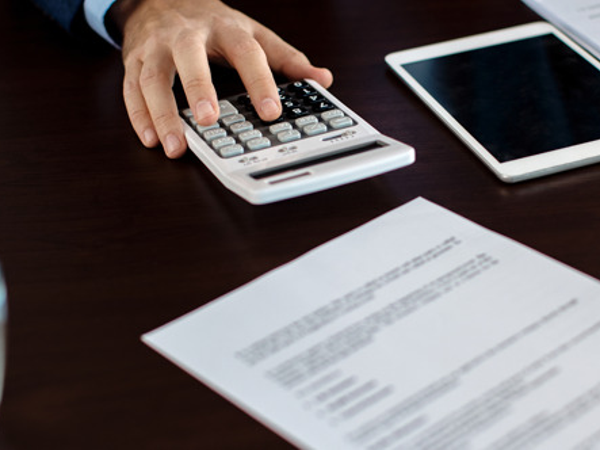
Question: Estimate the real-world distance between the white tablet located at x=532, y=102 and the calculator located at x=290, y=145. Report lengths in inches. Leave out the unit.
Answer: 6.9

